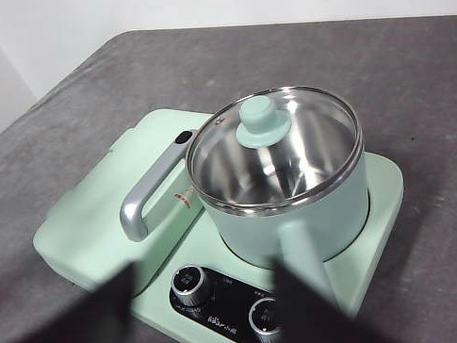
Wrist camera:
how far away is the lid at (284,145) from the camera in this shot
That's 362 mm.
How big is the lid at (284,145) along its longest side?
That's around 152 mm.
